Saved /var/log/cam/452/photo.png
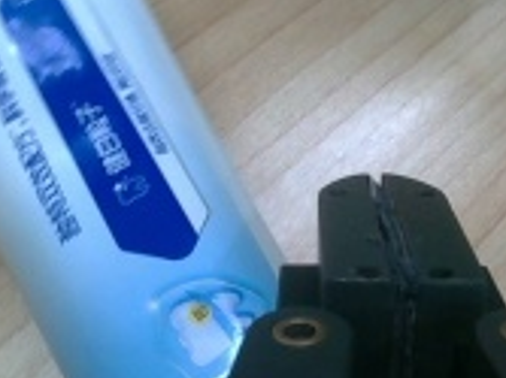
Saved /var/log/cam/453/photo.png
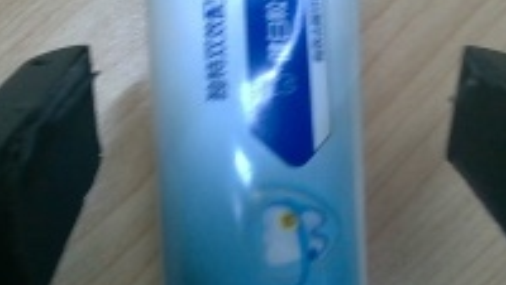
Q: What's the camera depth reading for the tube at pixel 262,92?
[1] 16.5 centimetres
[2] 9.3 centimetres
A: 2
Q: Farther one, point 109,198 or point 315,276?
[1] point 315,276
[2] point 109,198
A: 2
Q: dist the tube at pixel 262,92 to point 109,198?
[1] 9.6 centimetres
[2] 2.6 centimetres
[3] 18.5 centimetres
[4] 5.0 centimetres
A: 4
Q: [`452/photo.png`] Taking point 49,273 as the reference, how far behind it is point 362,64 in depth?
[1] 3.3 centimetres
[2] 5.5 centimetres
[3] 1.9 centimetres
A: 1
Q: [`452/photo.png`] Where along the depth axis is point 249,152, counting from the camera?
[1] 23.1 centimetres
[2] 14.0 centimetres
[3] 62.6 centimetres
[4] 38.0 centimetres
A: 2
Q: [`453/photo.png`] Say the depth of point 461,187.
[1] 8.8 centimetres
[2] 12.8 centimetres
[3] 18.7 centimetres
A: 2
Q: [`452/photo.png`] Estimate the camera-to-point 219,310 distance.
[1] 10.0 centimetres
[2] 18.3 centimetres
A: 1
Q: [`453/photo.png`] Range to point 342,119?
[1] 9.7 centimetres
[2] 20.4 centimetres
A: 1
